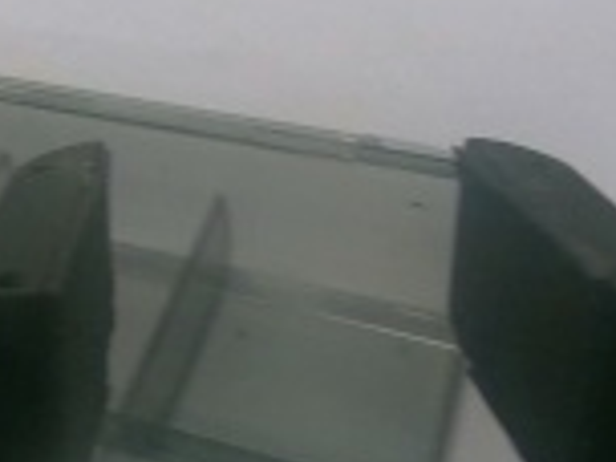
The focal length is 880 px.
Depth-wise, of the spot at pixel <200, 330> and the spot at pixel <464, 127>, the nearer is the spot at pixel <200, 330>.
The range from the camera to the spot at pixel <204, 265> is 0.225 m.
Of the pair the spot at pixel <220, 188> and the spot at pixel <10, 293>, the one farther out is the spot at pixel <220, 188>.
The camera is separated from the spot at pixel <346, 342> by 0.210 m.
